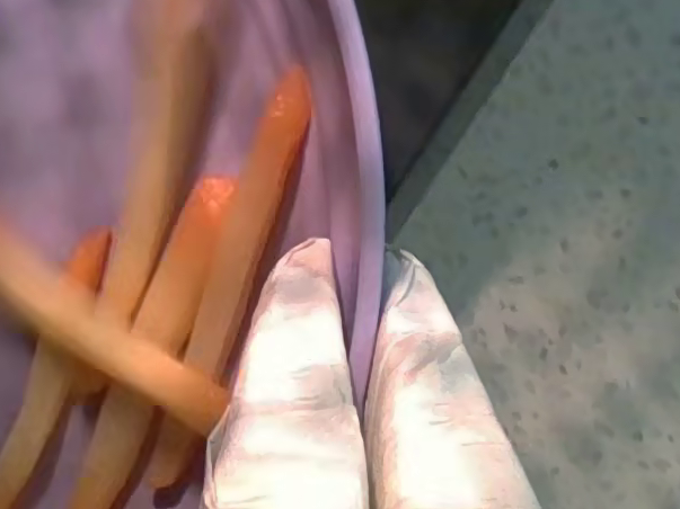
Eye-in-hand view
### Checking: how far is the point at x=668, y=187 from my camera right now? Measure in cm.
16.3

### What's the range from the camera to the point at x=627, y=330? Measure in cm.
17.0

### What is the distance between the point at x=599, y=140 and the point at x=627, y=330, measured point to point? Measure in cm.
4.4

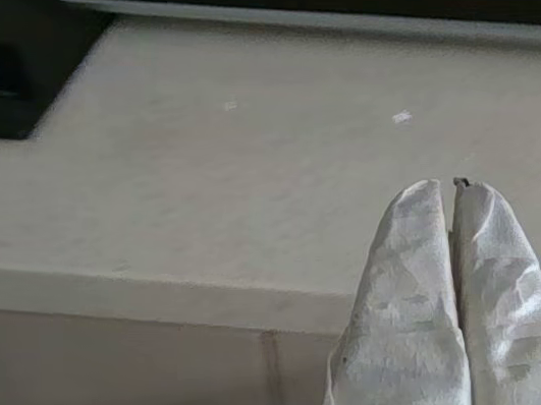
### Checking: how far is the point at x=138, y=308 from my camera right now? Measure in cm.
37.4

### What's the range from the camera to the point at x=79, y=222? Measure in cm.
39.0

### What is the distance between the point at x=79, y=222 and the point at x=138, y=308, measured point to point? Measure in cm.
6.0

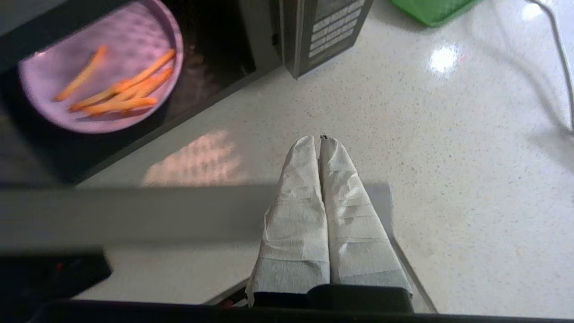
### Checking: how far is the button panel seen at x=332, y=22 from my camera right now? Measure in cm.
30.6

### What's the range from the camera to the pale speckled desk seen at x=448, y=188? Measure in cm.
43.6

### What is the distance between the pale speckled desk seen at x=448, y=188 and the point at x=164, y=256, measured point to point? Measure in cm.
43.7

